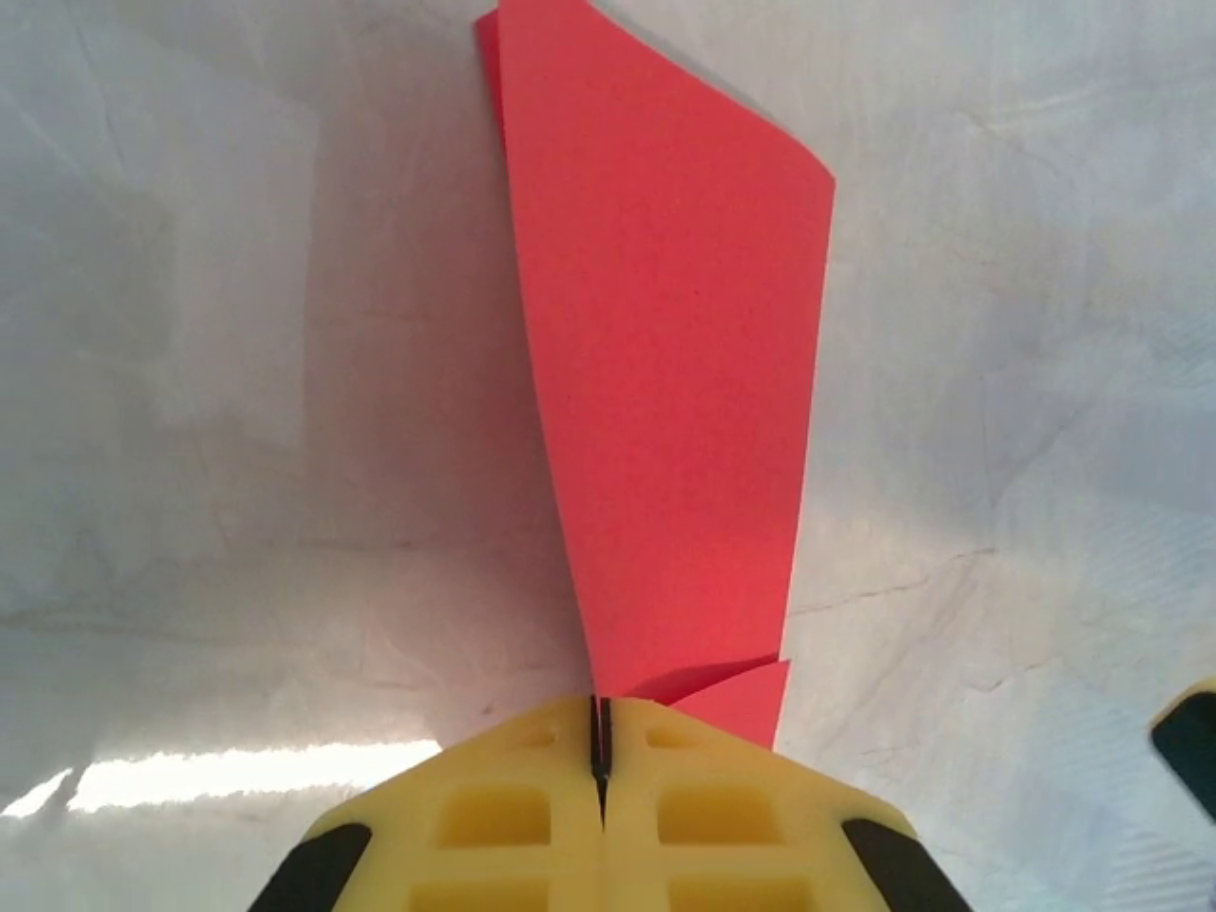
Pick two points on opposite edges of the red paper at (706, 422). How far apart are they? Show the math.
Physical span ≈ 13.5 cm
Endpoints: (645, 47), (750, 694)
Span in the image = sqrt((750 - 645)^2 + (694 - 47)^2) = 655 px
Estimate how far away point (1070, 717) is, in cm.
29.6
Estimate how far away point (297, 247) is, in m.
0.098
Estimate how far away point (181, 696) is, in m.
0.100
